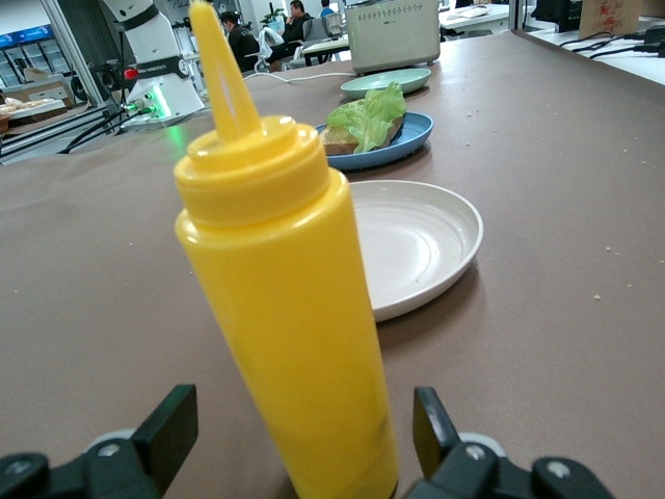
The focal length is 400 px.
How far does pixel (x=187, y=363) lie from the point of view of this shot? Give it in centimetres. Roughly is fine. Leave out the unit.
26

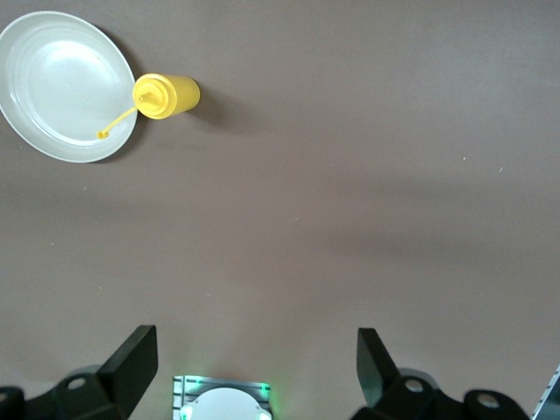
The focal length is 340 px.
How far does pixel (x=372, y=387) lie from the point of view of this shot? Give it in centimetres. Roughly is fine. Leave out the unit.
12

